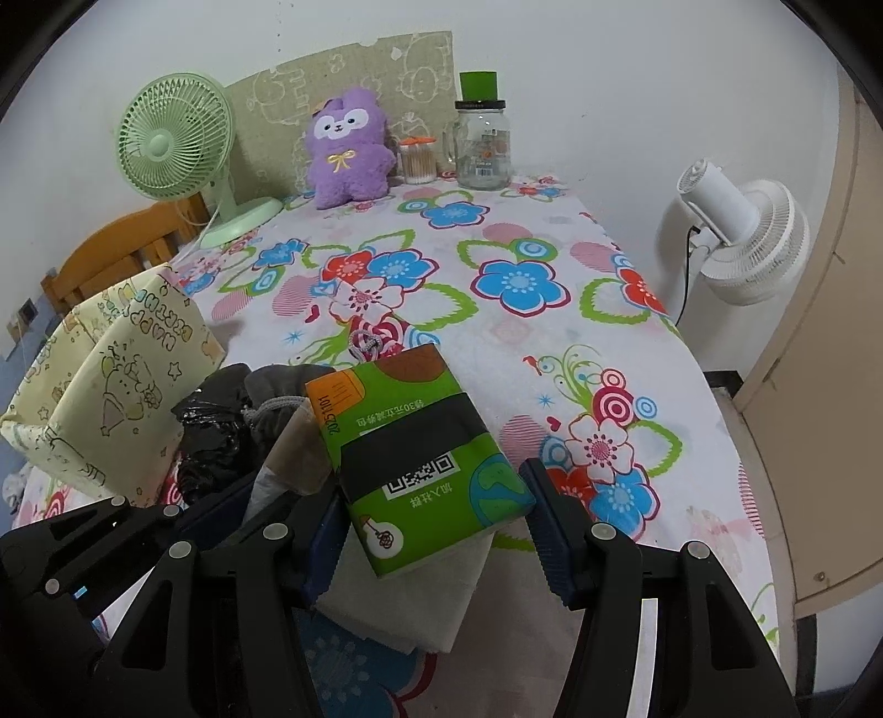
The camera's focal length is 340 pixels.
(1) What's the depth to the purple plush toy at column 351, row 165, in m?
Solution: 0.424
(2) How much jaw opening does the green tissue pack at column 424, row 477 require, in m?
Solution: 0.049
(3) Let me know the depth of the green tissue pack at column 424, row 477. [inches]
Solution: 3.8
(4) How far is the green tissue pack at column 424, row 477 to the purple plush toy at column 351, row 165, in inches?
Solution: 19.4
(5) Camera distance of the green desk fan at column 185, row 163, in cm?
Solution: 31.3
